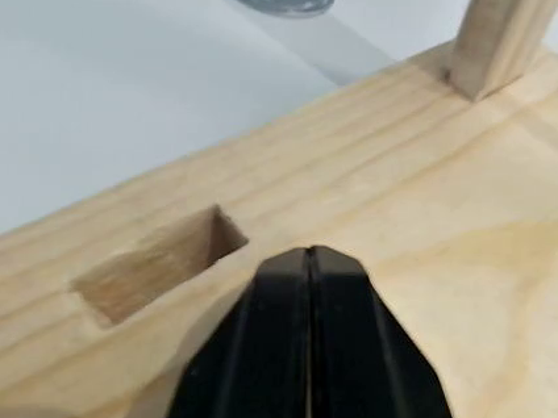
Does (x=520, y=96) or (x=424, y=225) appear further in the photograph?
(x=520, y=96)

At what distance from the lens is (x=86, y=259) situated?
101mm

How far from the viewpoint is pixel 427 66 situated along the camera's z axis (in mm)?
165

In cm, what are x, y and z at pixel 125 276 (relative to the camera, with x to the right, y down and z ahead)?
(-4.0, 1.8, 10.5)

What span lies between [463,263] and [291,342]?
71 mm

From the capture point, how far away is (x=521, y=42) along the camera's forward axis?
0.504 ft

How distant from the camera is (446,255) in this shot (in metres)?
0.113

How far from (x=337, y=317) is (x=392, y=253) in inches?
1.96

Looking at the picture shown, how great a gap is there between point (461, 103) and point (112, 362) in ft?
0.477

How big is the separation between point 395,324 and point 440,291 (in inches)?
1.79

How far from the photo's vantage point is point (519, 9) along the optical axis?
14.3cm

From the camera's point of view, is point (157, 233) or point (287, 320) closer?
point (287, 320)

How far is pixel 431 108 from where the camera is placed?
0.151m

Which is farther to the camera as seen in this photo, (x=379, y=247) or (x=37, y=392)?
(x=379, y=247)

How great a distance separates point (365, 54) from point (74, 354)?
0.650 feet

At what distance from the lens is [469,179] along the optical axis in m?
0.131

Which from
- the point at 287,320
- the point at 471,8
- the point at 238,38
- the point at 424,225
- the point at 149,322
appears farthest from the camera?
the point at 238,38

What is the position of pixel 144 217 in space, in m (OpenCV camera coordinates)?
(-0.037, 0.003, 0.111)

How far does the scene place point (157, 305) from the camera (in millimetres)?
96

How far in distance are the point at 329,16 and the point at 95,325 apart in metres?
0.213

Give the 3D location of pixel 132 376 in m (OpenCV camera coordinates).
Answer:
(-0.031, 0.036, 0.084)

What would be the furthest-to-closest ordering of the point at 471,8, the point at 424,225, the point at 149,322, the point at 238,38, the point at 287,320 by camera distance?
the point at 238,38 → the point at 471,8 → the point at 424,225 → the point at 149,322 → the point at 287,320

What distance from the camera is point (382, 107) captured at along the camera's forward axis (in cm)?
14.9
